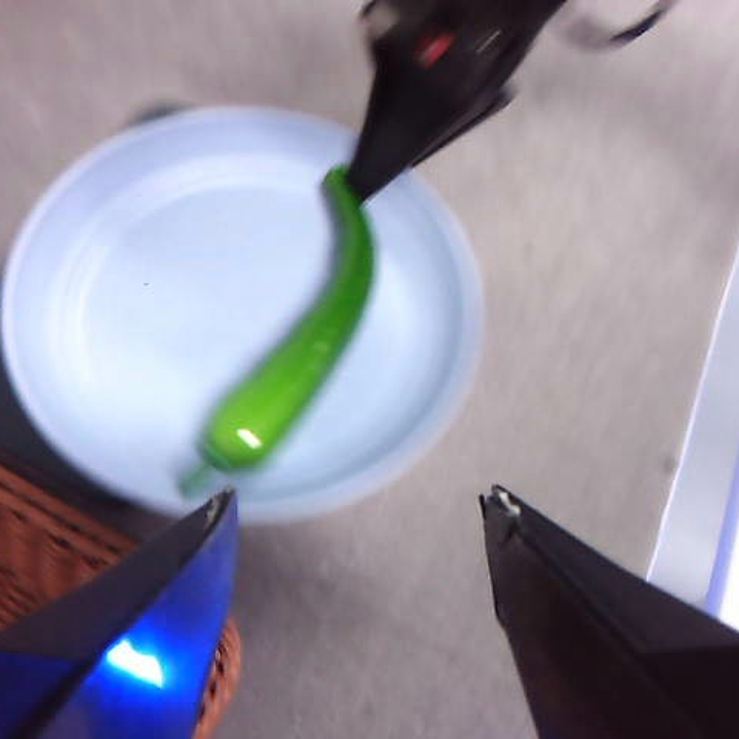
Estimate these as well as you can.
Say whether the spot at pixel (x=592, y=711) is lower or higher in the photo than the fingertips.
In the photo, the spot at pixel (x=592, y=711) appears lower than the fingertips.
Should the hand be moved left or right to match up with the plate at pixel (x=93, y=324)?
Going by the photo, left.
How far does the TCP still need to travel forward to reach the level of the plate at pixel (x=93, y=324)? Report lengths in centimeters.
23.8 cm more.
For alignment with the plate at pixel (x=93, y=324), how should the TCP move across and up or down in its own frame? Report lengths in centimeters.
Go 14.1 cm left and 3.4 cm down.
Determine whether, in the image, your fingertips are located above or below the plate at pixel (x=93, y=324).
In the image, the fingertips are below the plate at pixel (x=93, y=324).
